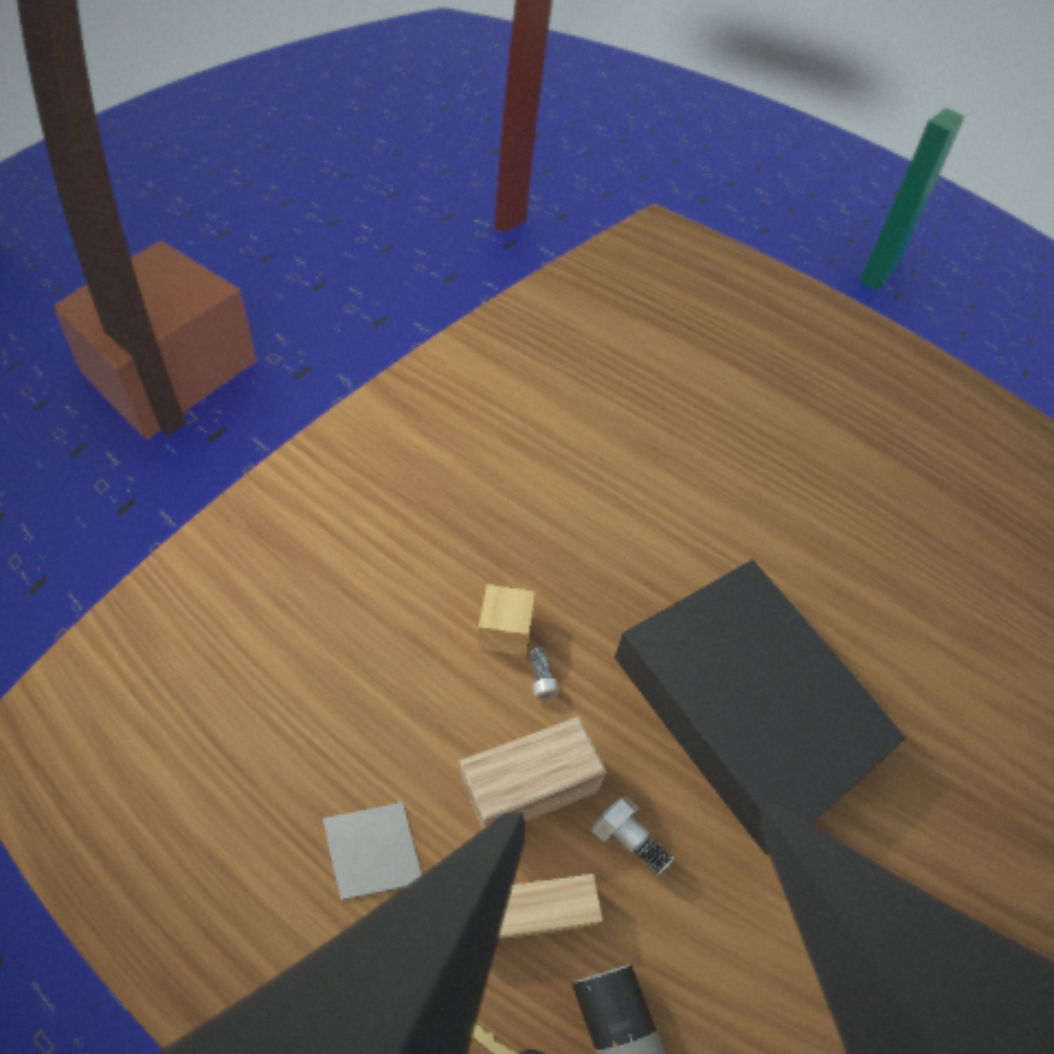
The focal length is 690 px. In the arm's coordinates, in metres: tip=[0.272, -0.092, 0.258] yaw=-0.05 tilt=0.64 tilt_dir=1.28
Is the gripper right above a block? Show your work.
Block: pixel (552, 907)
Spot straight below the gripper: (553, 920)
Offset right in the picture ≈ 0.000 m
Offset up in the picture ≈ 0.007 m
Picture right, in the arm's axes = (cos(yaw), sin(yaw)) = (cos(-0.05), sin(-0.05)) = (0.999, -0.050)
Picture up, in the arm's axes = (-sin(yaw), cos(yaw)) = (0.050, 0.999)
Move = offset right × picture right + offset up × picture up = 0.000 × (0.999, -0.050) + 0.007 × (0.050, 0.999) = (0.000, 0.007) m
Goal = tip + move = (0.272, -0.092) + (0.000, 0.007) = (0.272, -0.085) m
Distance to move = √(0.000² + 0.007²) = 0.007 m
Lined up (within 0.02 m)? 0.007 < 0.02, so yes
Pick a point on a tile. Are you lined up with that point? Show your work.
Tile: pixel (372, 850)
Spot straight below the gripper: (553, 920)
Offset right in the picture ≈ -0.099 m
Offset up in the picture ≈ 0.033 m
Picture right, in the arm's axes = (cos(yaw), sin(yaw)) = (cos(-0.05), sin(-0.05)) = (0.999, -0.050)
Picture up, in the arm's axes = (-sin(yaw), cos(yaw)) = (0.050, 0.999)
Move = offset right × picture right + offset up × picture up = -0.099 × (0.999, -0.050) + 0.033 × (0.050, 0.999) = (-0.097, 0.038) m
Goal = tip + move = (0.272, -0.092) + (-0.097, 0.038) = (0.175, -0.054) m
Distance to move = √((-0.097)² + 0.038²) = 0.104 m
Lined up (within 0.02 m)? 0.104 ≥ 0.02, so no
